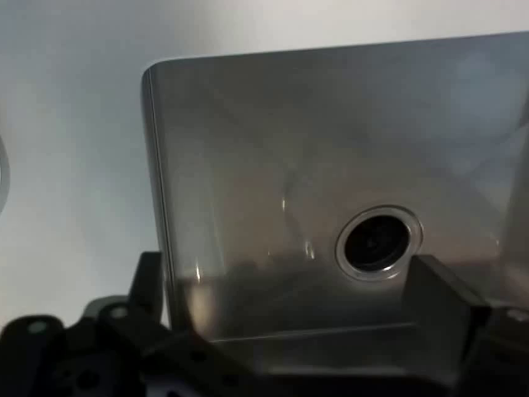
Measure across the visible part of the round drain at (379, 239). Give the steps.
Actual span: about 11.5 cm
Edges: (350, 275), (405, 209)
Span in the image = sqrt((405 - 350)^2 + (275 - 209)^2) = 86 px
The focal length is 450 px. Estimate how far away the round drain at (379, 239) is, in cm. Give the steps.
Depth = focal length * actual span / span in the image = 450 * 11.5 / 86 = 60.2 cm
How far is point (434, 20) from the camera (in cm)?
31.5
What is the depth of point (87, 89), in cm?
33.3
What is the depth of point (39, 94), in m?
0.333
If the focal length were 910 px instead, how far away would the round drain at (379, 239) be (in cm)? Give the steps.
Depth = focal length * actual span / span in the image = 910 * 11.5 / 86 = 121.7 cm
